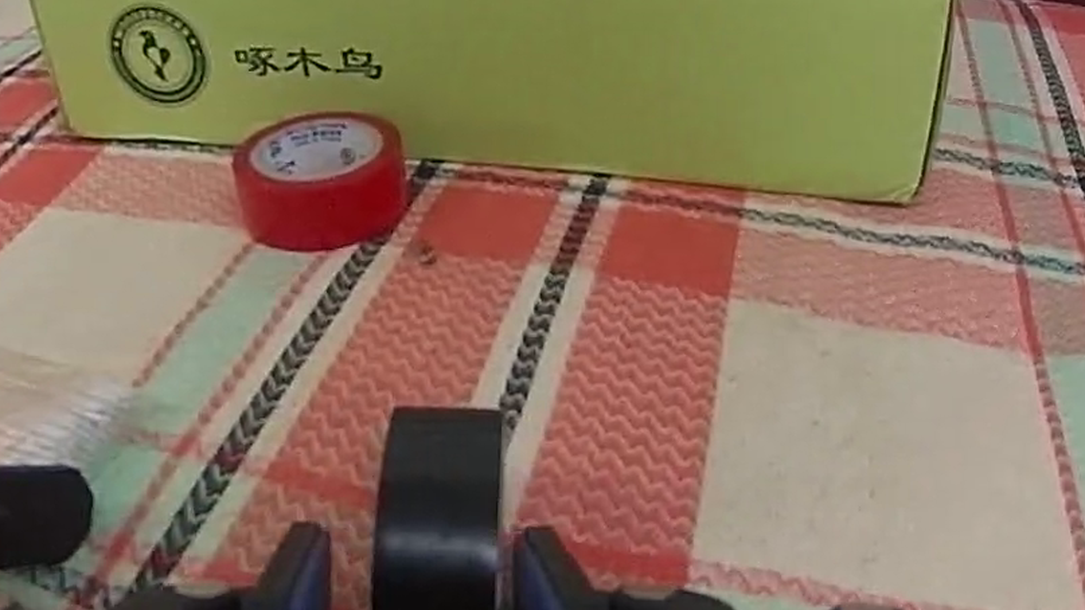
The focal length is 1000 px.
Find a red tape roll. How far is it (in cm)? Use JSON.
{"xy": [322, 182], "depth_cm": 25.2}
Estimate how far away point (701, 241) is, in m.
0.247
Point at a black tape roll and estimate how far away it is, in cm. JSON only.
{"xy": [441, 485], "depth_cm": 13.3}
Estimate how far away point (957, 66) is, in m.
0.322
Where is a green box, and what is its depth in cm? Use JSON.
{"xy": [620, 12], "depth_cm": 24.6}
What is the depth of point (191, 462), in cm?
19.7
